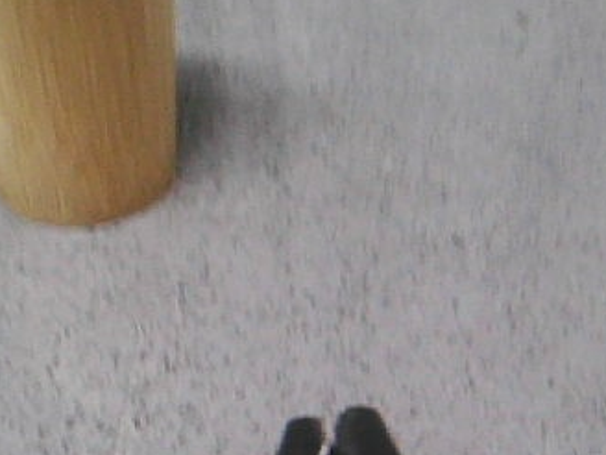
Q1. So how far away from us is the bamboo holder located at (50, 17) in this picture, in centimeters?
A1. Somewhere near 29 cm.

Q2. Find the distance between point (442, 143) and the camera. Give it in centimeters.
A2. Roughly 42 cm.

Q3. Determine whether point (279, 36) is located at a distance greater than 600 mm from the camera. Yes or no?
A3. no

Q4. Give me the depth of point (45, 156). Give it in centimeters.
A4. Roughly 34 cm.

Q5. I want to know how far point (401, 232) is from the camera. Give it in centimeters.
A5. Maybe 38 cm.

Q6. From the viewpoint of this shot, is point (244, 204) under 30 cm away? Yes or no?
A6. no

